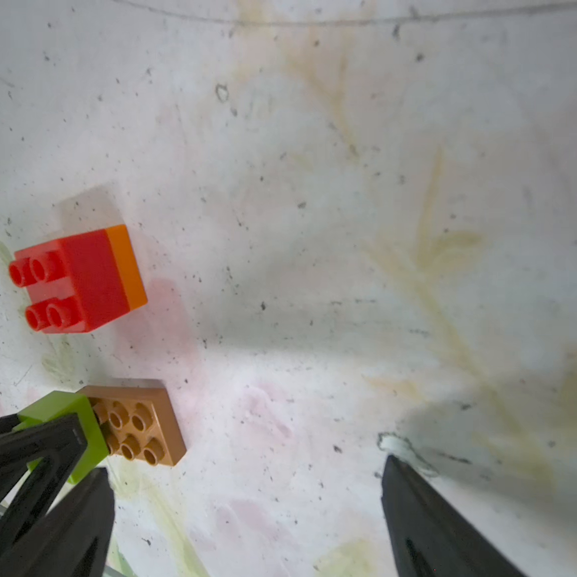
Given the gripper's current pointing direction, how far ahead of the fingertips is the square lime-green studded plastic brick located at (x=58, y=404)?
5.7 centimetres
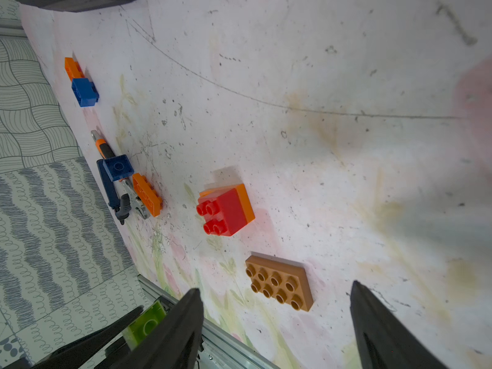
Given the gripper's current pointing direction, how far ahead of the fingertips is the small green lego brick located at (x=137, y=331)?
5.1 centimetres
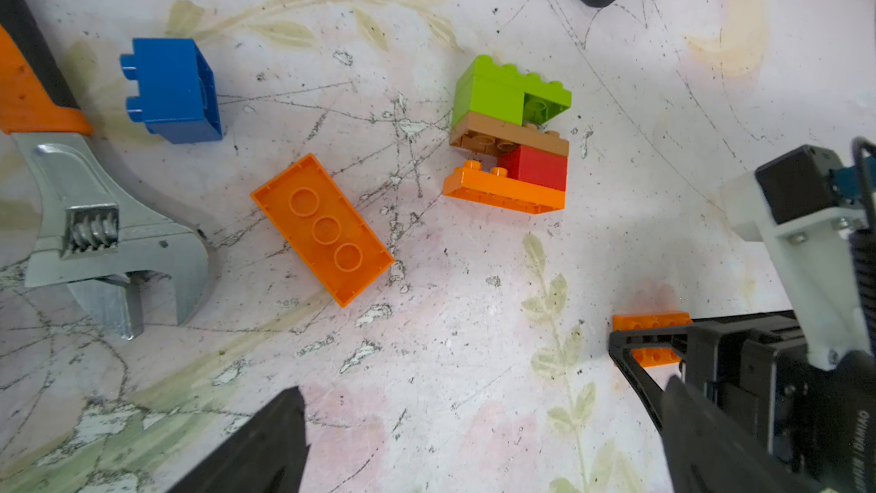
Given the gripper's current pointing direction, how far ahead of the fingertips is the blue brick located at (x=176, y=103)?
8.2 centimetres
